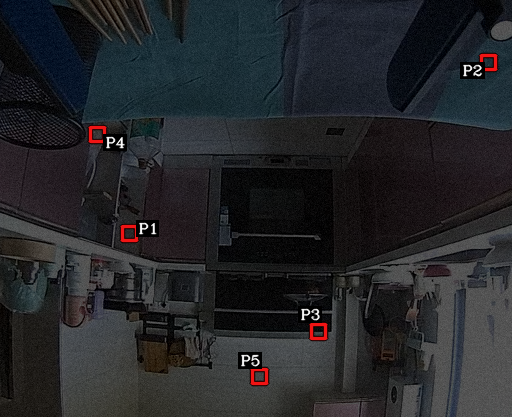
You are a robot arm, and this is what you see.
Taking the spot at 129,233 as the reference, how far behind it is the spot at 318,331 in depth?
0.64 m

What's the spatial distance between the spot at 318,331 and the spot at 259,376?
0.59 m

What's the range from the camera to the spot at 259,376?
2.70 m

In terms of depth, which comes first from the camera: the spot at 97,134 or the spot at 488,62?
The spot at 488,62

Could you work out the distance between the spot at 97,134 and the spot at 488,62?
1.62 m

